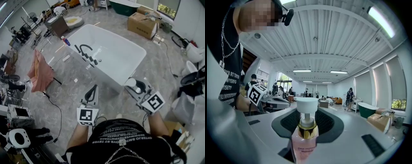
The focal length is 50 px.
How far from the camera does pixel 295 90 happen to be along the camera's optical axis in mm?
5927

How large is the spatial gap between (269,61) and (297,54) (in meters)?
1.747

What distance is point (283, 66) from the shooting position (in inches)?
124.50

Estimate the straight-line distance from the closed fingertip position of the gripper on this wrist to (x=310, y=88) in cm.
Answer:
579.3

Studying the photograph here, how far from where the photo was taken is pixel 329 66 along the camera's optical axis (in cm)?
293.5

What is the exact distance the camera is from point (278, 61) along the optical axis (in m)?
2.152

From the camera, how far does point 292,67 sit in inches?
130.61

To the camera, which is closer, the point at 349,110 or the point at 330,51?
the point at 330,51

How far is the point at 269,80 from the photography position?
2.294 m

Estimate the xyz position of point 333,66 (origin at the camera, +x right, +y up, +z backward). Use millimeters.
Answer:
(1646, 1021, -2870)

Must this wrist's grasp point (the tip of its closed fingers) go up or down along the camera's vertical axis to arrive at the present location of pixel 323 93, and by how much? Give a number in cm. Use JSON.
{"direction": "down", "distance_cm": 133.8}

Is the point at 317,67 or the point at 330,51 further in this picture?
the point at 317,67

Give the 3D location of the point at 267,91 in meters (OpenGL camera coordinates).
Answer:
(-0.191, -0.039, -0.180)

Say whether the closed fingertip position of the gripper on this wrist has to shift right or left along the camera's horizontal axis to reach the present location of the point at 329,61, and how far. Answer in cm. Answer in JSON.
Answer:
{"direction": "right", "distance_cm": 118.9}

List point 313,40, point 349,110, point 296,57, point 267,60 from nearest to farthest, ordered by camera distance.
point 313,40 < point 296,57 < point 267,60 < point 349,110

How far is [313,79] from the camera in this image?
5154 millimetres

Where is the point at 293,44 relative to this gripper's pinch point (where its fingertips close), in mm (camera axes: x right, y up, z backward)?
(-568, 1467, -1383)

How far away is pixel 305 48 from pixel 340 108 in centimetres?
470.3

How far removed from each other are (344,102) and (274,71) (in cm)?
637.0

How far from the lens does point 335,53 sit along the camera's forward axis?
5.606ft

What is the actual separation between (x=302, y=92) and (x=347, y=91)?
4926 millimetres

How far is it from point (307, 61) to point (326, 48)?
4.173 feet

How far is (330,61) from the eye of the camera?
2363 millimetres

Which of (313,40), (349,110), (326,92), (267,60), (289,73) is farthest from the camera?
(326,92)

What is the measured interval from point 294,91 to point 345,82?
6.011 meters

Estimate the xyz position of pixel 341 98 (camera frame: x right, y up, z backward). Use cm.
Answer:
(372.8, -174.1, -460.5)

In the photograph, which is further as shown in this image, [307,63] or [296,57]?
[307,63]
